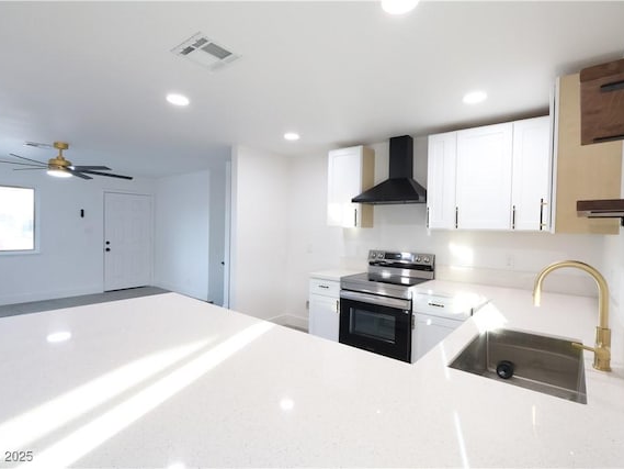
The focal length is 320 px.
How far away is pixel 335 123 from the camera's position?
9.56 feet

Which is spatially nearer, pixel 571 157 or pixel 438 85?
pixel 571 157

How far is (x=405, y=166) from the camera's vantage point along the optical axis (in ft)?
10.5

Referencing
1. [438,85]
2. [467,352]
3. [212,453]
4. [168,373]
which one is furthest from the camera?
[438,85]

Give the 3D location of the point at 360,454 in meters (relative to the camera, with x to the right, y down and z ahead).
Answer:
(0.10, 0.44, 0.64)

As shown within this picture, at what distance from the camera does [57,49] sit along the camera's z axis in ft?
5.84

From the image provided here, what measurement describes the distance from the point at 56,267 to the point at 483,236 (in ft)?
22.6

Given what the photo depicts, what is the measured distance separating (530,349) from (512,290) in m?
1.29

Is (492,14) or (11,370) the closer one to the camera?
(11,370)

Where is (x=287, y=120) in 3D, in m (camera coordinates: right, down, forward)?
(-0.21, -1.03, 2.86)

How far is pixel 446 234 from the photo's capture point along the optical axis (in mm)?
3099

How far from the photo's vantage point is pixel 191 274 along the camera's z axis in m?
6.14

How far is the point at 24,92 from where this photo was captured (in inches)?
93.1

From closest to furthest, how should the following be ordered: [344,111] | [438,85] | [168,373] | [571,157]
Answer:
[168,373]
[571,157]
[438,85]
[344,111]

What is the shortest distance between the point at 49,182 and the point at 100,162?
56.6 inches

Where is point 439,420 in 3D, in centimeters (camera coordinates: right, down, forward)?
(30, 44, 75)

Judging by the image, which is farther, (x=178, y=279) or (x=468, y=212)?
(x=178, y=279)

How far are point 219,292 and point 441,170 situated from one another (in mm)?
4311

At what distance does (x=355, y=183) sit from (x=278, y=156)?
133 cm

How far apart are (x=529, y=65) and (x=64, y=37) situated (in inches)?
99.4

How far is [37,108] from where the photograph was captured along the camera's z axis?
8.74 ft

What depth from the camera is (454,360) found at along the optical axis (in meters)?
1.14

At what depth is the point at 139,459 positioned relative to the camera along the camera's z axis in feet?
2.08
